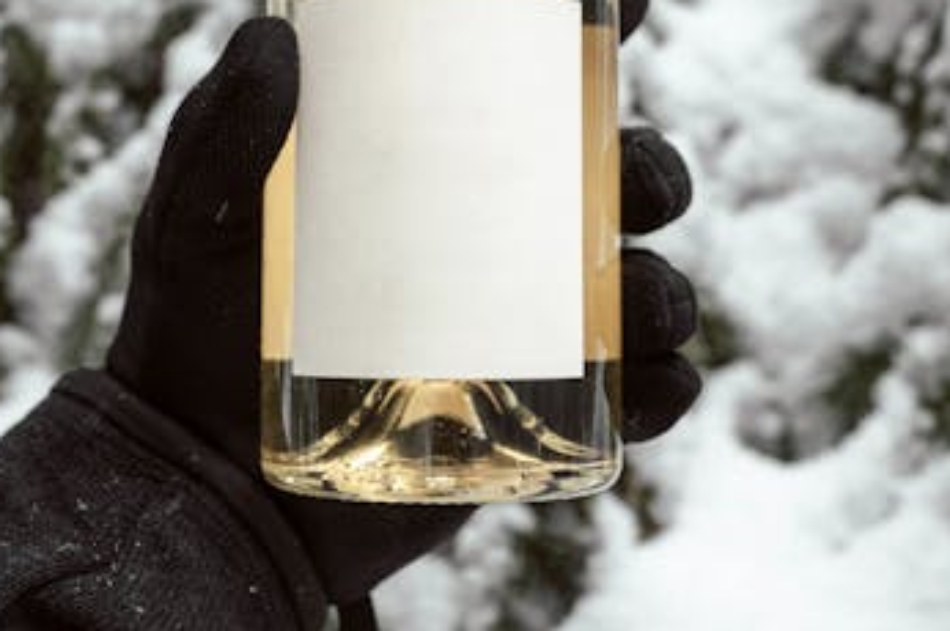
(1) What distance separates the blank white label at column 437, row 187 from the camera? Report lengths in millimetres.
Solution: I'd estimate 585 millimetres.
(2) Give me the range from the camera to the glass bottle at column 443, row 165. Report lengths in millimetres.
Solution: It's about 586 millimetres away.
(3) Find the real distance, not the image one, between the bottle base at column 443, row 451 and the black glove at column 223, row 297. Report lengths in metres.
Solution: About 0.080 metres.
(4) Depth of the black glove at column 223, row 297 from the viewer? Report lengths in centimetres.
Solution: Estimated at 65.4 centimetres.
